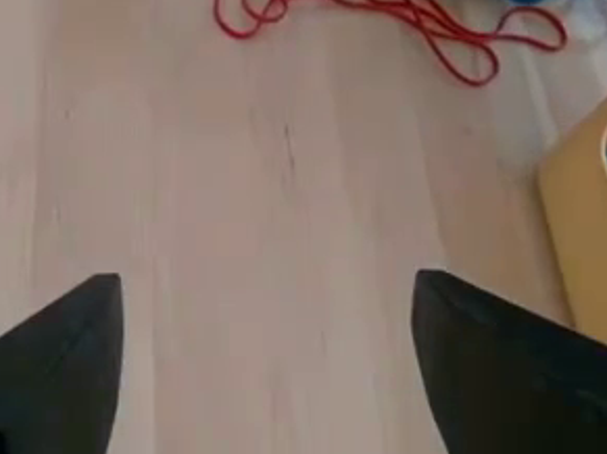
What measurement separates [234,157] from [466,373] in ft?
0.72

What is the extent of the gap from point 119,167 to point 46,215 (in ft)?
0.12

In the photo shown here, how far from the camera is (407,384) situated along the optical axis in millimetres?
296

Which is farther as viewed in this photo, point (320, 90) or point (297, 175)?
point (320, 90)

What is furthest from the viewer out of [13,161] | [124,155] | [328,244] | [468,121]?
[468,121]

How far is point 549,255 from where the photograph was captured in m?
0.36

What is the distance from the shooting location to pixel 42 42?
0.911 ft

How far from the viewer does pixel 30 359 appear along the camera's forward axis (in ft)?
0.23

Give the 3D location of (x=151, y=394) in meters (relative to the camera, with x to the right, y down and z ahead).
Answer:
(-0.056, 0.061, 0.244)

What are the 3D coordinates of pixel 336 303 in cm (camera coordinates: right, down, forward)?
(1.3, 3.2, 29.5)

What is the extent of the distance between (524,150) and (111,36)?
228mm

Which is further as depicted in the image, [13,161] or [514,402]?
[13,161]

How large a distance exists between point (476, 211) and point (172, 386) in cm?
18.1

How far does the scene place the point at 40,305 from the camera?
0.778 ft

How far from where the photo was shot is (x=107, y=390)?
9.2 centimetres

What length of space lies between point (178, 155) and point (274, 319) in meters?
0.08

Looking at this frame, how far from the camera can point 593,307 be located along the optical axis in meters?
0.33

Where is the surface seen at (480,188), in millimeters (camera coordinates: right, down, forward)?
(88, -20, 360)

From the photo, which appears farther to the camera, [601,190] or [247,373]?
[601,190]

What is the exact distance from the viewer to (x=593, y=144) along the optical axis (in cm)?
33.5

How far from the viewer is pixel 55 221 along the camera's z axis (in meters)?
0.25

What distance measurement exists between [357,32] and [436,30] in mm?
54

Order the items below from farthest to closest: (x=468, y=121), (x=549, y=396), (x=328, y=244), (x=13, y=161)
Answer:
1. (x=468, y=121)
2. (x=328, y=244)
3. (x=13, y=161)
4. (x=549, y=396)
